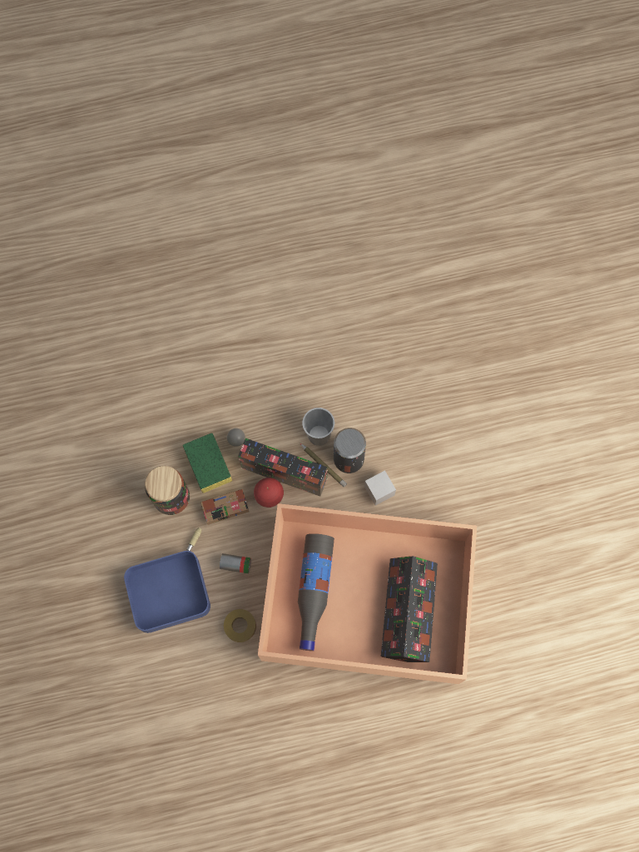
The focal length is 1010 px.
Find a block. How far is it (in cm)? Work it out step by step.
Pixel: (379, 487)
Edges: (373, 477), (386, 499)
Span in pixels = √((386 - 373)² + (499 - 477)²) = 26 px
Physical span ≈ 5.4 cm
Depth = focal length × physical span / span in pixels = 1010 × 5.4 / 26 = 209.8 cm
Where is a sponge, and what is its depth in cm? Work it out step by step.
Pixel: (207, 463)
Edges: (197, 438), (217, 487)
Span in pixels = √((217 - 197)² + (487 - 438)²) = 53 px
Physical span ≈ 11.4 cm
Depth = focal length × physical span / span in pixels = 1010 × 11.4 / 53 = 217.2 cm
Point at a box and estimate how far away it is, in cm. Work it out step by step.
Pixel: (225, 507)
Edges: (204, 513), (245, 500)
Span in pixels = √((245 - 204)² + (513 - 500)²) = 43 px
Physical span ≈ 8.9 cm
Depth = focal length × physical span / span in pixels = 1010 × 8.9 / 43 = 209.0 cm
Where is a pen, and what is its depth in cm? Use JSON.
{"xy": [323, 463], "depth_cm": 216.6}
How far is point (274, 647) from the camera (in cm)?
205.3
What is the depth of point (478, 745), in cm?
199.2
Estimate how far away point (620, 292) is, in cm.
229.9
